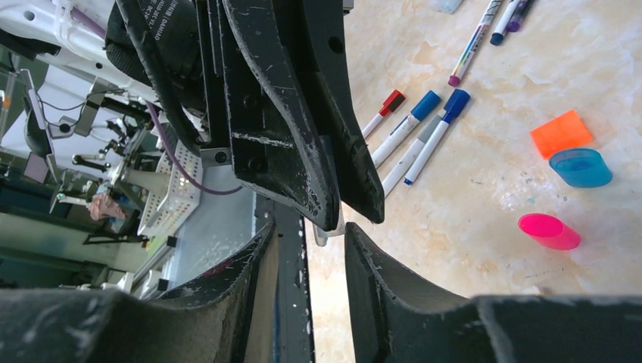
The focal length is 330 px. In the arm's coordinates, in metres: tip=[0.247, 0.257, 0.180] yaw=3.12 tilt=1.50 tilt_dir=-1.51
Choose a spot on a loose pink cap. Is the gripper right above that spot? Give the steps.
Loose pink cap: pixel (548, 230)
Going straight down, the gripper lands at: (481, 297)
Offset right in the picture ≈ 0.065 m
Offset up in the picture ≈ 0.021 m
Picture right, in the arm's axes = (cos(yaw), sin(yaw)) = (cos(3.12), sin(3.12)) = (-1.000, 0.022)
Picture up, in the arm's axes = (-sin(yaw), cos(yaw)) = (-0.022, -1.000)
Move = offset right · picture right + offset up · picture up = 0.065 · (-1.000, 0.022) + 0.021 · (-0.022, -1.000) = (-0.065, -0.020) m
Target = tip + move = (0.247, 0.257) + (-0.065, -0.020) = (0.182, 0.237) m
Length of the move = √((-0.065)² + (-0.020)²) = 0.068 m
Lined up (within 0.02 m)? 0.068 ≥ 0.02, so no
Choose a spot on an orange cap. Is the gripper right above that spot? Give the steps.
Orange cap: pixel (559, 132)
Going straight down, the gripper lands at: (481, 297)
Offset right in the picture ≈ 0.093 m
Offset up in the picture ≈ 0.092 m
Picture right, in the arm's axes = (cos(yaw), sin(yaw)) = (cos(3.12), sin(3.12)) = (-1.000, 0.022)
Picture up, in the arm's axes = (-sin(yaw), cos(yaw)) = (-0.022, -1.000)
Move = offset right · picture right + offset up · picture up = 0.093 · (-1.000, 0.022) + 0.092 · (-0.022, -1.000) = (-0.095, -0.090) m
Target = tip + move = (0.247, 0.257) + (-0.095, -0.090) = (0.152, 0.167) m
Length of the move = √((-0.095)² + (-0.090)²) = 0.131 m
Lined up (within 0.02 m)? 0.131 ≥ 0.02, so no
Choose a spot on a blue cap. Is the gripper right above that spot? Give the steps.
Blue cap: pixel (581, 167)
Going straight down, the gripper lands at: (481, 297)
Offset right in the picture ≈ 0.094 m
Offset up in the picture ≈ 0.053 m
Picture right, in the arm's axes = (cos(yaw), sin(yaw)) = (cos(3.12), sin(3.12)) = (-1.000, 0.022)
Picture up, in the arm's axes = (-sin(yaw), cos(yaw)) = (-0.022, -1.000)
Move = offset right · picture right + offset up · picture up = 0.094 · (-1.000, 0.022) + 0.053 · (-0.022, -1.000) = (-0.095, -0.051) m
Target = tip + move = (0.247, 0.257) + (-0.095, -0.051) = (0.152, 0.206) m
Length of the move = √((-0.095)² + (-0.051)²) = 0.108 m
Lined up (within 0.02 m)? 0.108 ≥ 0.02, so no
